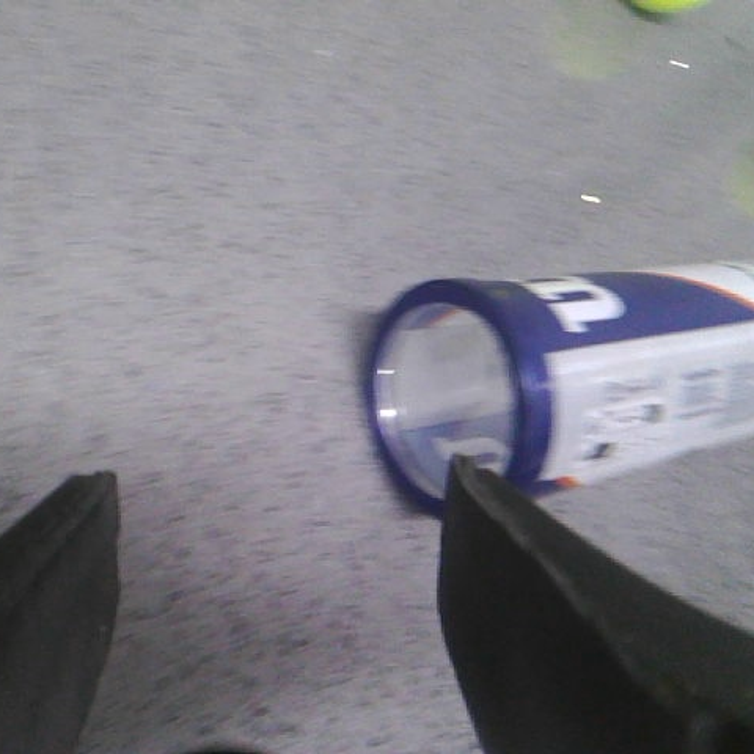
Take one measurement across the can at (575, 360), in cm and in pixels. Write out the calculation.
Physical size ≈ 6.8 cm
Edge pixels: (570, 276), (583, 483)
Size in the image = √((583 - 570)² + (483 - 276)²) = 207 px
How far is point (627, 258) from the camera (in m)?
0.394
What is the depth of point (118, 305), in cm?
25.6
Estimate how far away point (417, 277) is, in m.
0.323
